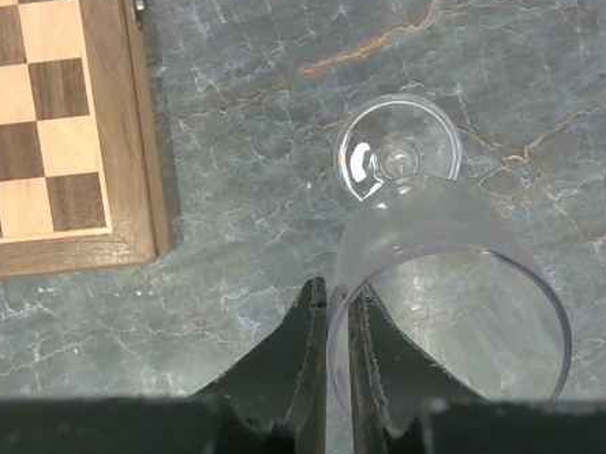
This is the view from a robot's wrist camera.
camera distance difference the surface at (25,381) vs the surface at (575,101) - 2.3 in
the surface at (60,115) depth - 12.9 in
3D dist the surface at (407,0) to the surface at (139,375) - 10.7 in
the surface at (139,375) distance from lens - 14.6 in
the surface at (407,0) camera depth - 12.7 in
